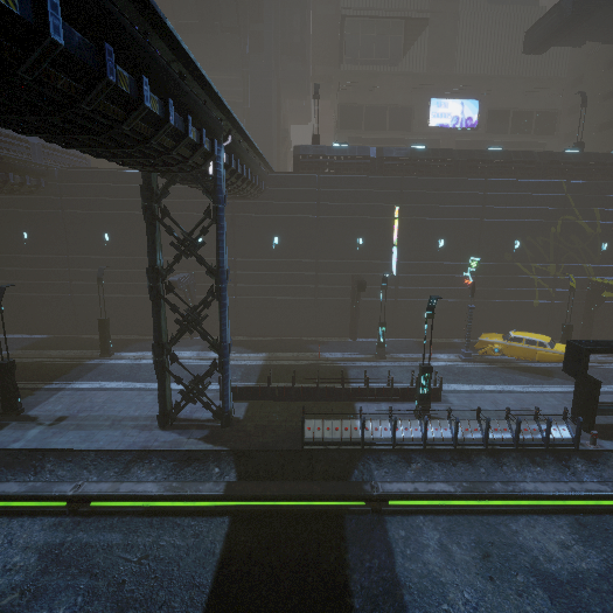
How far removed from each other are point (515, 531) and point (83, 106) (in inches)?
620

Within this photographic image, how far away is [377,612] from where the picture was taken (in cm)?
942

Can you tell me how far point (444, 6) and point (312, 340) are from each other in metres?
36.8

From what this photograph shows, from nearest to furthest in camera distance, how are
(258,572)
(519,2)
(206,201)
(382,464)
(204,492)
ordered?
(258,572)
(204,492)
(382,464)
(206,201)
(519,2)

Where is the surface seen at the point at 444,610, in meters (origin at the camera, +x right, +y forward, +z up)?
(3.51, 9.43, -7.67)

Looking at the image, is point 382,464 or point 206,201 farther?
point 206,201

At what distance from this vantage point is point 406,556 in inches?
432

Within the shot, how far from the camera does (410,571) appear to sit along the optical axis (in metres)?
10.5

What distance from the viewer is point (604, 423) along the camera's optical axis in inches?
634

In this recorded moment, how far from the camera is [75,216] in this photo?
27.1 metres

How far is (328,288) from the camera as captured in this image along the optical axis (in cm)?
2780

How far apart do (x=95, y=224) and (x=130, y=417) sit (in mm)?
16777

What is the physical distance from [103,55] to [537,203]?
28.5 metres

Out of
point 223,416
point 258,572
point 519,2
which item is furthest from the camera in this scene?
point 519,2

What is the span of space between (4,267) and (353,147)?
87.6ft

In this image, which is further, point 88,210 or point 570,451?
point 88,210

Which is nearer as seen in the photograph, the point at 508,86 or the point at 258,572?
the point at 258,572

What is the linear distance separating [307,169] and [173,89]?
1883 cm

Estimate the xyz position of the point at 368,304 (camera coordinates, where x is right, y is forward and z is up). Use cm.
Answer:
(473, 2797, 20)

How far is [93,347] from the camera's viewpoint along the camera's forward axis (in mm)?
26242

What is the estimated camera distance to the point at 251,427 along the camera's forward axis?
1594 centimetres

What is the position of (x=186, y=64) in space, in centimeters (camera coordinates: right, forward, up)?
(-285, 898, 578)

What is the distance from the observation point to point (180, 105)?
9717 millimetres
